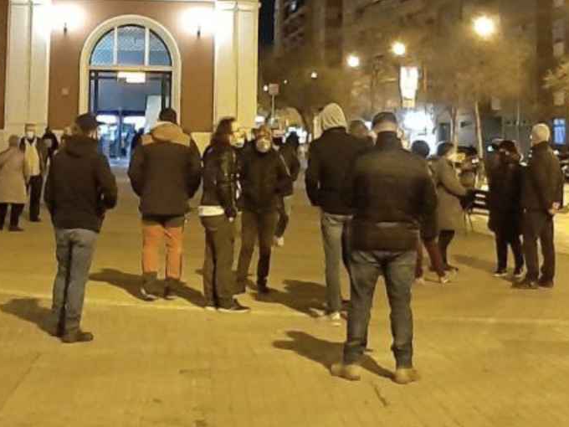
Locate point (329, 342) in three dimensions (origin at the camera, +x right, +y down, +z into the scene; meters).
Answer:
(0.38, 1.11, 8.66)

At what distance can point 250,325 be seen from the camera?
30.4ft

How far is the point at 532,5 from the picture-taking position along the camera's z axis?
7148 centimetres

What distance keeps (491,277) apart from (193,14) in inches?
1036

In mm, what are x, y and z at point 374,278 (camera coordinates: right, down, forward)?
(643, 467, 7265)

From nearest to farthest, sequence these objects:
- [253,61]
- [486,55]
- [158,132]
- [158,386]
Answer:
[158,386] → [158,132] → [253,61] → [486,55]

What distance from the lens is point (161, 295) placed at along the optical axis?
10.6 metres

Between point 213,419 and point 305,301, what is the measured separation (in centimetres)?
446

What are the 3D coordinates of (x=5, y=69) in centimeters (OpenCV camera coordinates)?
(-1036, -533, 3624)

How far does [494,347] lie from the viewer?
867cm

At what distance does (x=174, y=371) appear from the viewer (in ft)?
24.3

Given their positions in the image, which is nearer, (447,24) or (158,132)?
(158,132)

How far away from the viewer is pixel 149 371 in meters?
7.38

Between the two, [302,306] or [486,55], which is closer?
[302,306]

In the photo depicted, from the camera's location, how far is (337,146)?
932 cm

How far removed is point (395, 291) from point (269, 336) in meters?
1.96

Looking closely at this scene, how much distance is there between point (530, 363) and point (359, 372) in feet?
5.20

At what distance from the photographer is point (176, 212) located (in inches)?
383

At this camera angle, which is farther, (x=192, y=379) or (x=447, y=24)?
(x=447, y=24)

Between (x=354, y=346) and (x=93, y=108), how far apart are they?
33.1 meters

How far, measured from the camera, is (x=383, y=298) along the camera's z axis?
11185 mm

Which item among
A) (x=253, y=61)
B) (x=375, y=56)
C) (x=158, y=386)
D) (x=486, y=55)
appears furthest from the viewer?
(x=375, y=56)

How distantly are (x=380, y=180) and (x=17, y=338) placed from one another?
3.43m
